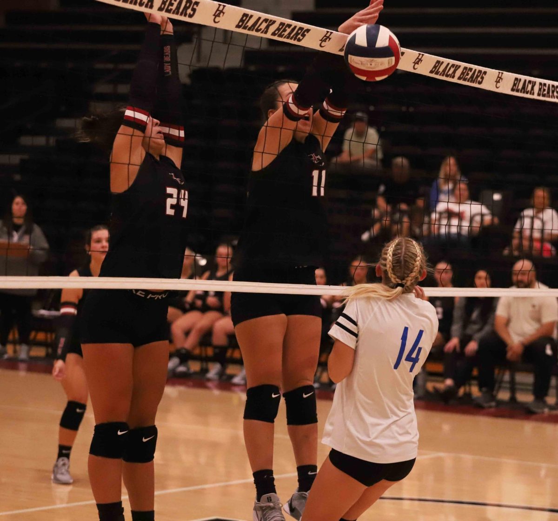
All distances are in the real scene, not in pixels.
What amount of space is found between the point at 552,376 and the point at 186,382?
14.7 feet

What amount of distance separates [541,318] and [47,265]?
22.1 ft

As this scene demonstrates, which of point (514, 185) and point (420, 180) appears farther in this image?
point (420, 180)

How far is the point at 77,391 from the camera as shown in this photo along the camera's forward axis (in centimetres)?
616

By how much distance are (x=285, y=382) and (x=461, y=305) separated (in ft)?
19.9

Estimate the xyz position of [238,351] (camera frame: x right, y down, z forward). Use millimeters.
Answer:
(-552, 1244, 12578)

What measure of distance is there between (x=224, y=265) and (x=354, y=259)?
6.40 ft

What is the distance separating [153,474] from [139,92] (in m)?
1.67

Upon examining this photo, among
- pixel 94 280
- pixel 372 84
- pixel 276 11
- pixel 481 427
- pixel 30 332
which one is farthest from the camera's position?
pixel 276 11

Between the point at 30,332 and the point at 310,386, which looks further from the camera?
the point at 30,332

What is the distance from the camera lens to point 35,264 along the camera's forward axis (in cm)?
1204

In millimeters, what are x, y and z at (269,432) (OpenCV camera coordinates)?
(-46, 824, 4387)

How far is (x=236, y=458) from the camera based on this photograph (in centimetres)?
694

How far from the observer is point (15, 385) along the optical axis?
10.6 m

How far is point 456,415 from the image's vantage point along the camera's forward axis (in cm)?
953

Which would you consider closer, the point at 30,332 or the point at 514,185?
the point at 514,185

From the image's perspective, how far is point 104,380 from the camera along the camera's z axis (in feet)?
12.6

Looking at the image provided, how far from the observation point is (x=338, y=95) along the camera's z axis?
4.51 m

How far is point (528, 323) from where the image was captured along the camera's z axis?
9859 millimetres

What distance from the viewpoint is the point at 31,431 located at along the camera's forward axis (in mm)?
7887

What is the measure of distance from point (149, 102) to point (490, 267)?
7.44 m

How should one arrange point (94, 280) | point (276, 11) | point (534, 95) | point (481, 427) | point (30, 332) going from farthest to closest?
point (276, 11) → point (30, 332) → point (481, 427) → point (534, 95) → point (94, 280)

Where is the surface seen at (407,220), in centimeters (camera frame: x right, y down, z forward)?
(144, -45, 1029)
